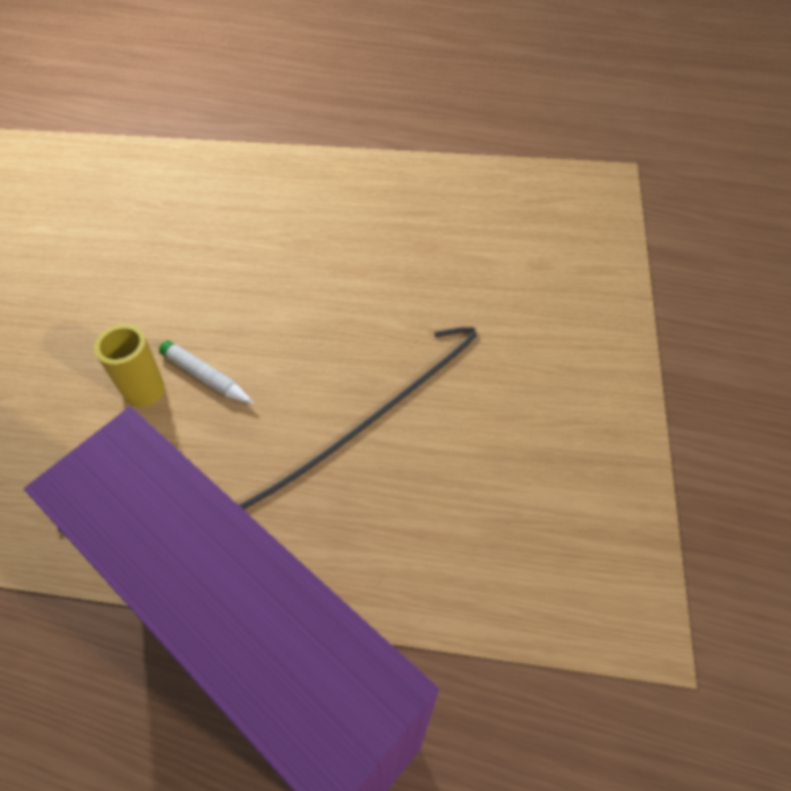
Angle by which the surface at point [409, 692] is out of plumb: 90 degrees
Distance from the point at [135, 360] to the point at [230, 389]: 6.5 cm
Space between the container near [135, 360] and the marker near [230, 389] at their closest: 1.2 cm
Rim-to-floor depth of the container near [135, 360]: 4.6 cm
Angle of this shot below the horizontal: 55 degrees
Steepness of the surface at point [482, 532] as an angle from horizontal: 0 degrees
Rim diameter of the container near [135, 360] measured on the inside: 2.6 cm
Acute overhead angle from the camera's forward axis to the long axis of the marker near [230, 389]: 56 degrees
